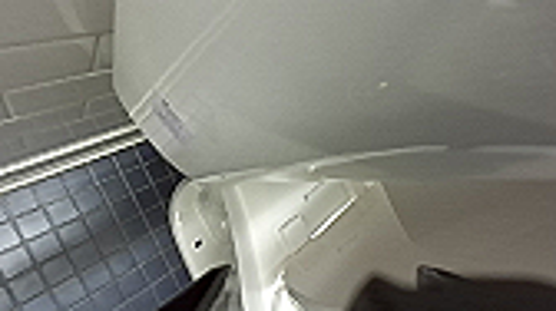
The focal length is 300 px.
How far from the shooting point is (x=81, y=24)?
10.10 inches

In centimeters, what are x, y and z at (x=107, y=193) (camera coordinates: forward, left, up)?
(65.9, 37.2, -6.9)

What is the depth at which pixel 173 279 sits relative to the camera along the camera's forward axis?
0.70 metres

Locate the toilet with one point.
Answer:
[349, 90]

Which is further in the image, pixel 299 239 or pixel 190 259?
pixel 190 259

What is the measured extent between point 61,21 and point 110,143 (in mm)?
465

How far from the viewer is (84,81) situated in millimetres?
357

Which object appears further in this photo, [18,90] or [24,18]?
[18,90]

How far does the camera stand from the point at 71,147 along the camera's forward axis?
58.9 cm

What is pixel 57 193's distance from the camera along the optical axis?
2.045 feet

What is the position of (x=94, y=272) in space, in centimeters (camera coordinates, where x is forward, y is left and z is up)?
(63.0, 38.5, -23.7)

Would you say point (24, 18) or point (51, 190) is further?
point (51, 190)

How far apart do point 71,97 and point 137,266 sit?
43.7 centimetres

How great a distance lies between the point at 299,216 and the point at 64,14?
1.088ft

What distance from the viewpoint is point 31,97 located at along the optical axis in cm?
34.3

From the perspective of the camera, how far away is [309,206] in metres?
0.42

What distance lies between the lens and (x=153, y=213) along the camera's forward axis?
69.8 cm

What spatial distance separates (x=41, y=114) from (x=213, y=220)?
418 mm
